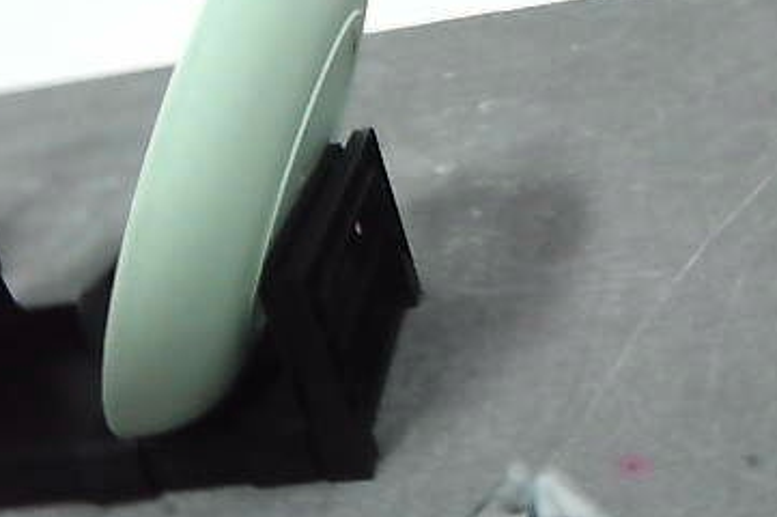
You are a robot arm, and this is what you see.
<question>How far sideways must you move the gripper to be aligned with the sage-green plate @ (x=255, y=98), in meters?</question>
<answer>0.071 m left or so.</answer>
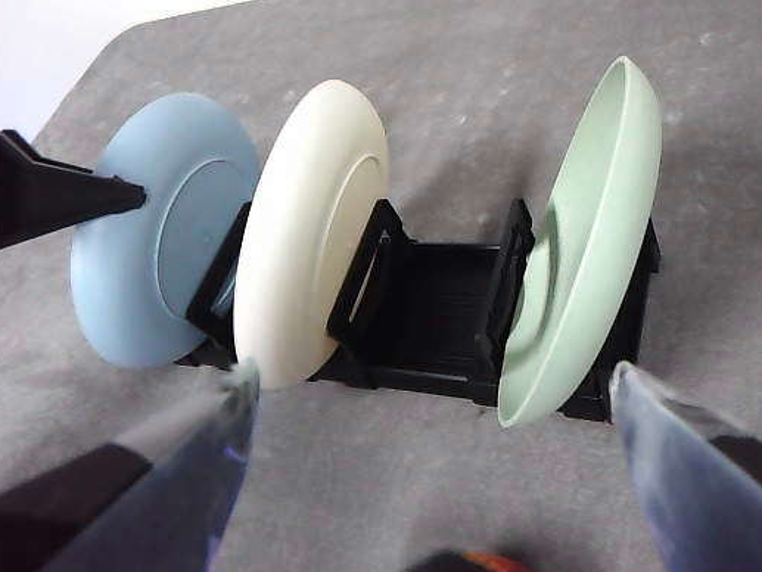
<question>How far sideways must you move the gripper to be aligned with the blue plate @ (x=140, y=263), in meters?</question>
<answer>0.187 m left or so.</answer>
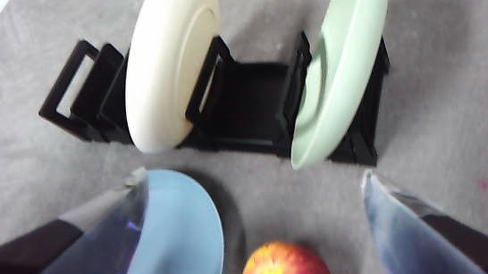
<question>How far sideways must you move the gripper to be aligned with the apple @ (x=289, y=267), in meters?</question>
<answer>0.024 m right or so.</answer>
